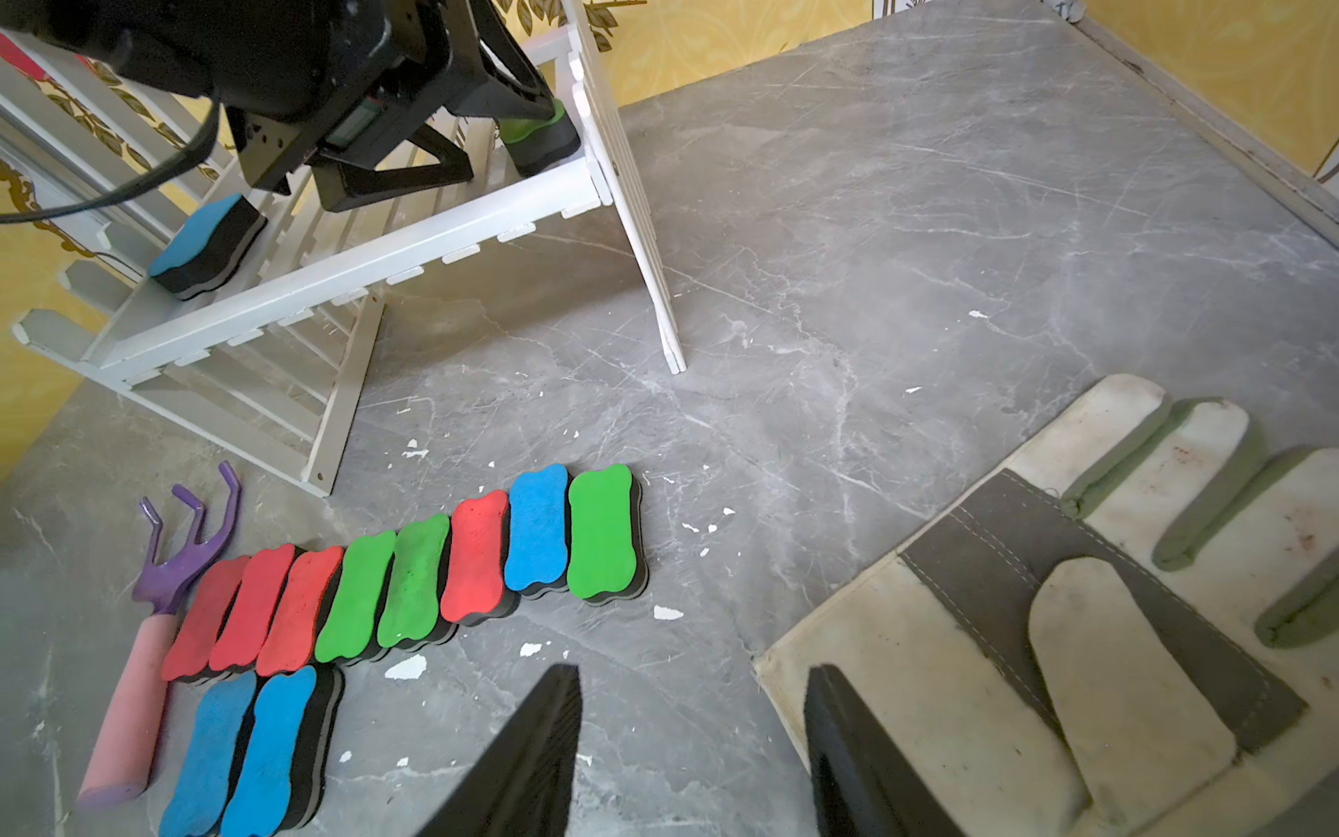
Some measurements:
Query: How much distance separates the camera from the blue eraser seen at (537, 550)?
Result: 0.261 m.
